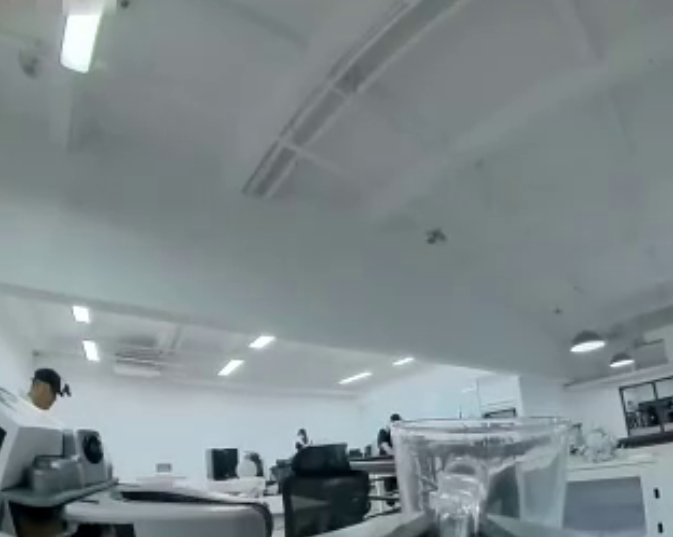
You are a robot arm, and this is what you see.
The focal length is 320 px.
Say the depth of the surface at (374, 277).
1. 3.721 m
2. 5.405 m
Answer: 1
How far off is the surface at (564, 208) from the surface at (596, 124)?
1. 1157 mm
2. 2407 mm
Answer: 1
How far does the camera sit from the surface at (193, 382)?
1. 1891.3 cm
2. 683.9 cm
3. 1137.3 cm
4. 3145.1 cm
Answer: 2
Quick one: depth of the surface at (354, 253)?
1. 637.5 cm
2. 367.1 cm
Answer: 2
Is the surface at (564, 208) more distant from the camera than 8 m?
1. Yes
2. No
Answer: 2
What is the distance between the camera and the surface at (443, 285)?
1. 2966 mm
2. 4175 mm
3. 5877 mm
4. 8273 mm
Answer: 2
